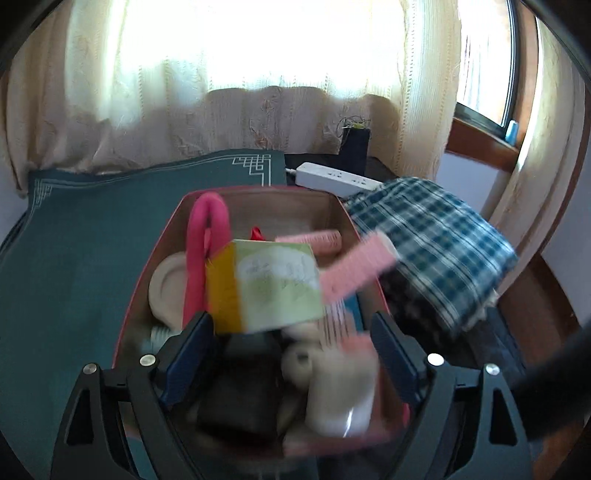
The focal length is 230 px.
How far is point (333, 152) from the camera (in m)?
0.496
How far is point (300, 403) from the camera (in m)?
0.115
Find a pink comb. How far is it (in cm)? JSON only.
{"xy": [355, 266], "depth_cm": 14.9}
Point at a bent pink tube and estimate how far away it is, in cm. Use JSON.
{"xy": [203, 255], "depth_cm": 17.3}
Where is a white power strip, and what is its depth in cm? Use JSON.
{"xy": [332, 179], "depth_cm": 35.0}
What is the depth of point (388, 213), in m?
0.236
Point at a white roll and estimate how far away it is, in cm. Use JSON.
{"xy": [340, 391], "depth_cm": 10.0}
